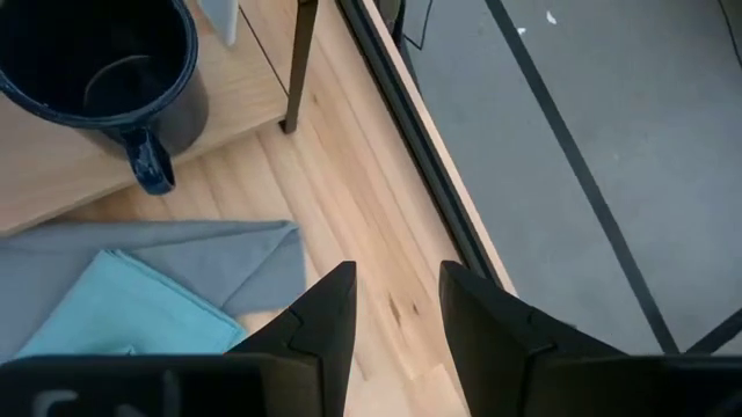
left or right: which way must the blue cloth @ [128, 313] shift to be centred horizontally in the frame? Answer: right
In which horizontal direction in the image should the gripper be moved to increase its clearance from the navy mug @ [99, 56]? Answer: right
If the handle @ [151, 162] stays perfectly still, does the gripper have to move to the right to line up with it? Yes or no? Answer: no
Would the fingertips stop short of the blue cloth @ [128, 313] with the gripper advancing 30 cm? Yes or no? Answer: no
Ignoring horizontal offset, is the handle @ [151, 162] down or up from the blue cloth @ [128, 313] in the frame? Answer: up
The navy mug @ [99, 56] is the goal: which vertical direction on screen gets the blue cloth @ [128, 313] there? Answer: up
